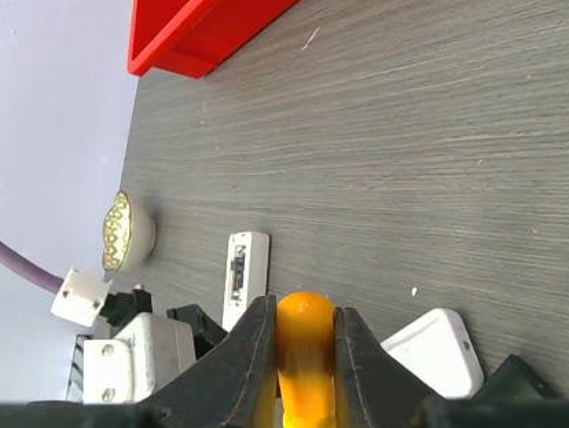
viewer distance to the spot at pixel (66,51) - 79.3 centimetres
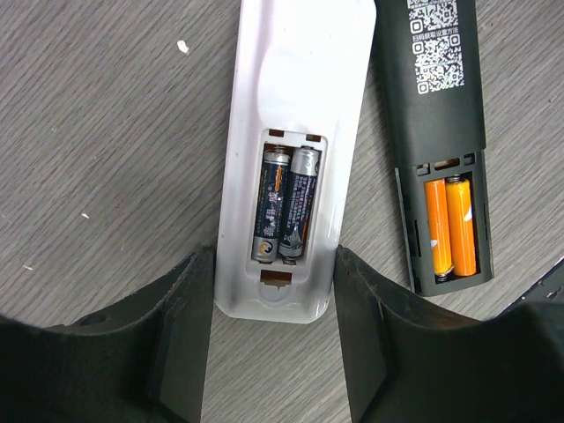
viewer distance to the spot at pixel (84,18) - 13.0 centimetres
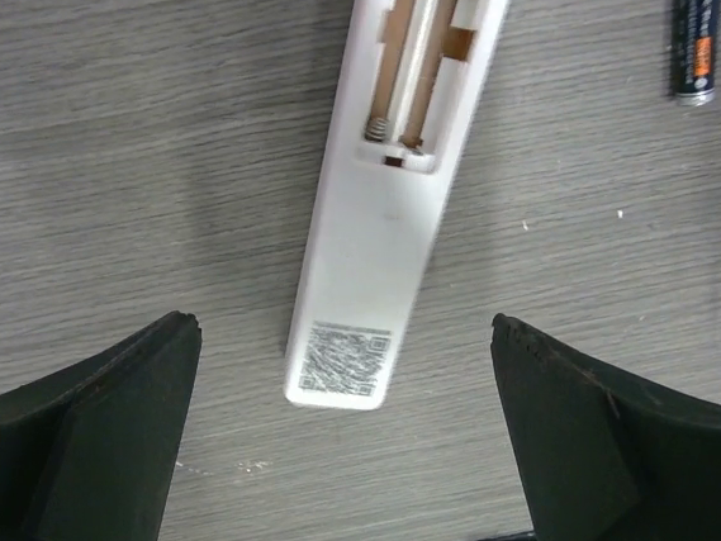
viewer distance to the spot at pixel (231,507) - 22.3 centimetres
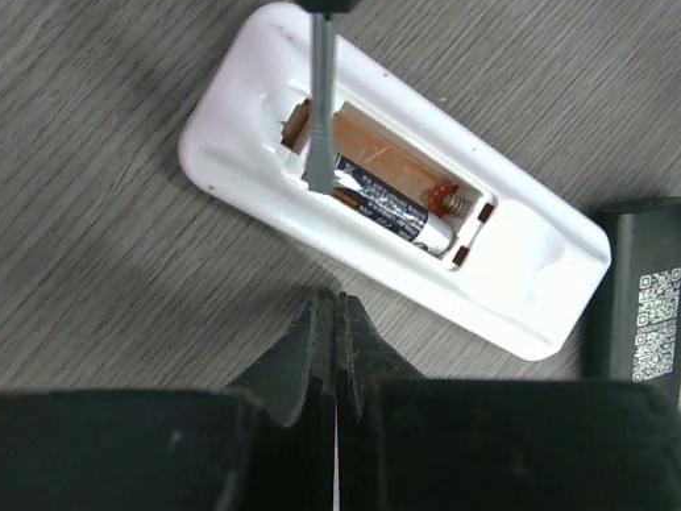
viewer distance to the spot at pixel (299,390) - 8.0 centimetres
